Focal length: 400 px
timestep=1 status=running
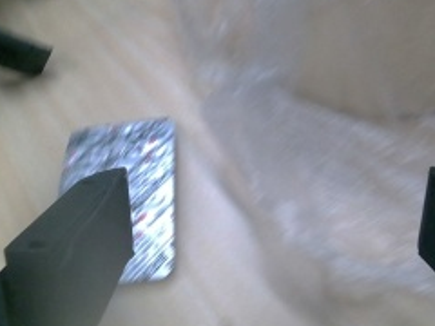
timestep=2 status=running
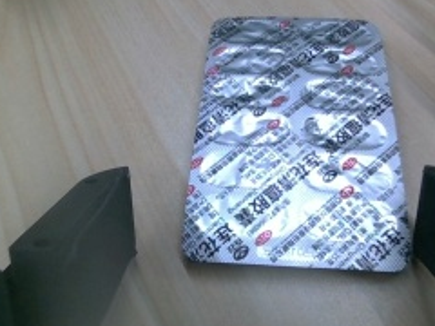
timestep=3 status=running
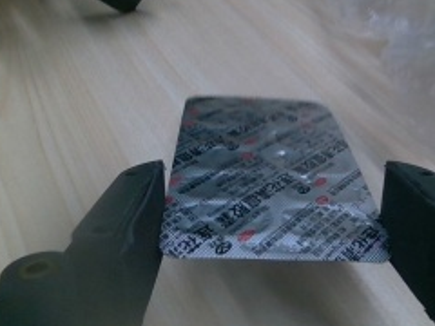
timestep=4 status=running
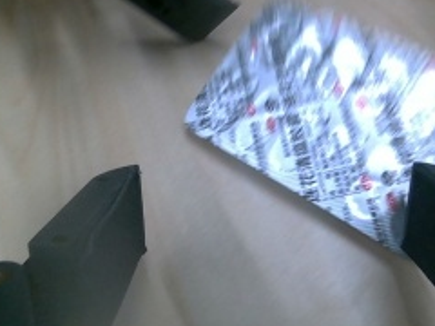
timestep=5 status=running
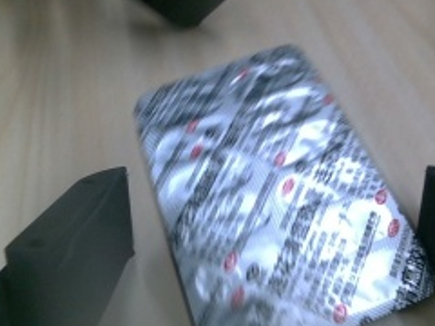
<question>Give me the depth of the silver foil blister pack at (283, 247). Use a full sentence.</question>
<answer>By my estimate, the silver foil blister pack at (283, 247) is 4.1 inches from the camera.</answer>
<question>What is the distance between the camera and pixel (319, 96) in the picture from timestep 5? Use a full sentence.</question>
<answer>The camera sees pixel (319, 96) in the picture from timestep 5 at a depth of 4.8 inches.</answer>
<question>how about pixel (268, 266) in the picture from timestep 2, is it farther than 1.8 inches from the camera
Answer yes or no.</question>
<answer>Yes.</answer>
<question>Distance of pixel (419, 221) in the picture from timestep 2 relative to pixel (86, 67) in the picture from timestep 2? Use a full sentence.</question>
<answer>A string stretched from pixel (86, 67) in the picture from timestep 2 to pixel (419, 221) in the picture from timestep 2 would measure 4.7 inches.</answer>
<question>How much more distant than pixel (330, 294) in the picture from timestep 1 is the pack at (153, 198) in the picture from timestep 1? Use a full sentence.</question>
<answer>From the viewpoint, the pack at (153, 198) in the picture from timestep 1 is farther than pixel (330, 294) in the picture from timestep 1 by approximately 1.2 inches.</answer>
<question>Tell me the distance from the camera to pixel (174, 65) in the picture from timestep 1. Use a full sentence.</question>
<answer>The distance from the camera to pixel (174, 65) in the picture from timestep 1 is 9.7 inches.</answer>
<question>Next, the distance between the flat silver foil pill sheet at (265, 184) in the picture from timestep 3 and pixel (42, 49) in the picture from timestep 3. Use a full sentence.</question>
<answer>Measured in 3D, the distance from the flat silver foil pill sheet at (265, 184) in the picture from timestep 3 to pixel (42, 49) in the picture from timestep 3 is 6.1 inches.</answer>
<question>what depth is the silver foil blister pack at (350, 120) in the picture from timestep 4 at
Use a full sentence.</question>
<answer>The distance between the lens and the silver foil blister pack at (350, 120) in the picture from timestep 4 is 5.1 inches.</answer>
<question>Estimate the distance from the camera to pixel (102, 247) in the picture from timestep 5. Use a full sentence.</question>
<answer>The camera sees pixel (102, 247) in the picture from timestep 5 at a depth of 3.1 inches.</answer>
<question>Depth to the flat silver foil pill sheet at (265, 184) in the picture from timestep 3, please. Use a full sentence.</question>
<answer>Relative to the camera, the flat silver foil pill sheet at (265, 184) in the picture from timestep 3 sits at a depth of 3.9 inches.</answer>
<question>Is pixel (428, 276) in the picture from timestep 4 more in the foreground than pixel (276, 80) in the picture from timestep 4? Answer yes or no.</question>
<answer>Yes.</answer>
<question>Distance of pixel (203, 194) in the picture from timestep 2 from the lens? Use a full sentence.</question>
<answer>The estimated depth of pixel (203, 194) in the picture from timestep 2 from the camera is 4.4 inches.</answer>
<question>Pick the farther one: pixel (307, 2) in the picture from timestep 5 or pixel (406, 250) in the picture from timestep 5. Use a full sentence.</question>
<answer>In terms of distance to the camera, between pixel (307, 2) in the picture from timestep 5 and pixel (406, 250) in the picture from timestep 5 the larger belongs to pixel (307, 2) in the picture from timestep 5.</answer>
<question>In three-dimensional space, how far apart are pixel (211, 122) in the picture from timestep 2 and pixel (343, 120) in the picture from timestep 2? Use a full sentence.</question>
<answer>The Euclidean distance from pixel (211, 122) in the picture from timestep 2 to pixel (343, 120) in the picture from timestep 2 measures 1.6 inches.</answer>
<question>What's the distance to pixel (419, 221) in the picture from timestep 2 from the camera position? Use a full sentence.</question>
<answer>The range from the camera to pixel (419, 221) in the picture from timestep 2 is 3.5 inches.</answer>
